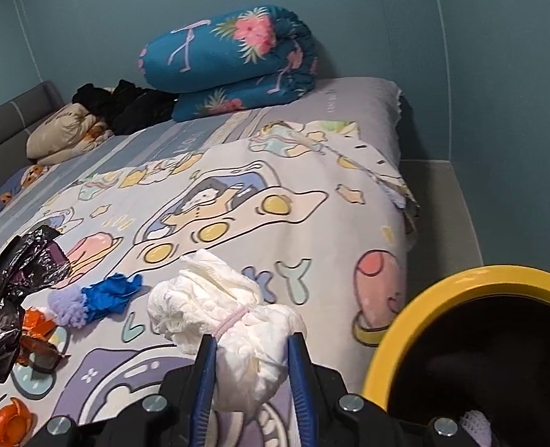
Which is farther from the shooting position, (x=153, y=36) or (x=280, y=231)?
(x=153, y=36)

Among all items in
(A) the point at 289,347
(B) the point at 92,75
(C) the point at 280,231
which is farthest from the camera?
(B) the point at 92,75

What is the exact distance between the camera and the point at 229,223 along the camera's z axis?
464 mm

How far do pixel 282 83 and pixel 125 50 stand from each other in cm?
120.7

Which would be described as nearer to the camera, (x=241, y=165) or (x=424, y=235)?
(x=241, y=165)

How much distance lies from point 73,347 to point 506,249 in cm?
98.3

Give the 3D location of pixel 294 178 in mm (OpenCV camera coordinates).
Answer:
(33, -78, 545)

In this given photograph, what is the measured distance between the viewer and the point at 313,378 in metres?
0.088

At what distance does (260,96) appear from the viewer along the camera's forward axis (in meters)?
1.170

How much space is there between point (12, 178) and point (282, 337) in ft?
7.500

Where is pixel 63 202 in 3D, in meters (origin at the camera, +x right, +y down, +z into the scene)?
(-0.651, -0.084, 0.834)

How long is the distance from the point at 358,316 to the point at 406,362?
10.4cm

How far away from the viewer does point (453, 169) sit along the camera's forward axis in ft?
4.742

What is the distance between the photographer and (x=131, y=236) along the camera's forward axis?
0.525 m

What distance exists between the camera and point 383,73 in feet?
4.530

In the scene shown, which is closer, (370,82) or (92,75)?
(370,82)

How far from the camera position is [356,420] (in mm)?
68

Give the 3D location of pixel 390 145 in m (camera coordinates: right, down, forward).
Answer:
(0.296, -0.205, 0.768)

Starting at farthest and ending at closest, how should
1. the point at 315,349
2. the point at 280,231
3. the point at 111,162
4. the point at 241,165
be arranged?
the point at 111,162 > the point at 241,165 > the point at 280,231 > the point at 315,349

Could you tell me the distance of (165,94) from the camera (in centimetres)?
160.4

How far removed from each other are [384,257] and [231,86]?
1035 mm

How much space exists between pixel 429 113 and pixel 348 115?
2.703 feet

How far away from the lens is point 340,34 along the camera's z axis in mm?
1328
